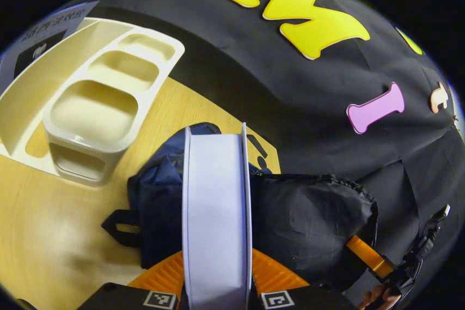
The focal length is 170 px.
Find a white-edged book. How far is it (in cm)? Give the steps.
Pixel: (216, 230)
Opposite edges: (181, 236), (252, 234)
Apparent span = sqrt((252 - 181)**2 + (236 - 234)**2) = 71 px
Physical span ~ 4.3 cm
Depth = focal length * physical span / apparent span = 170 * 4.3 / 71 = 10.3 cm
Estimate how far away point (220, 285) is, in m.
0.09
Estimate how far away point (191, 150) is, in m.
0.12
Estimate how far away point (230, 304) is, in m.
0.08
